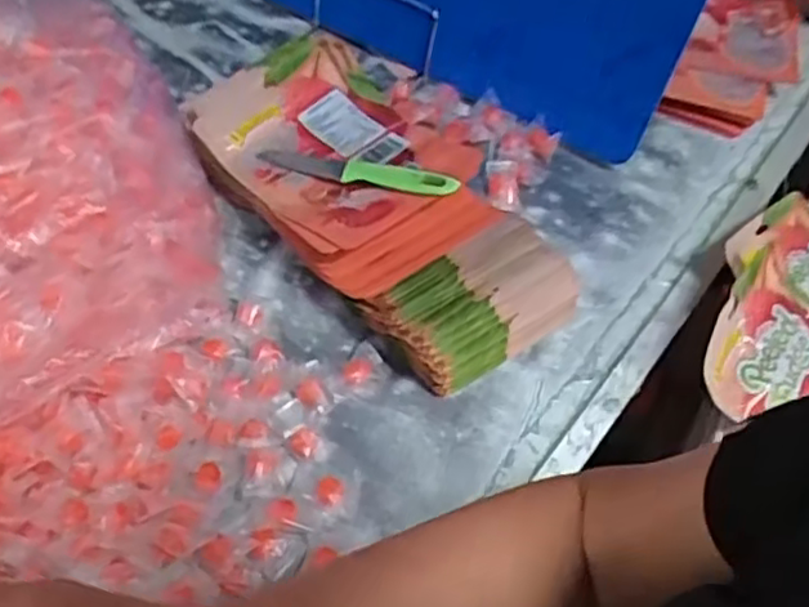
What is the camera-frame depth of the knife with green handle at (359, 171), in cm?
68.4
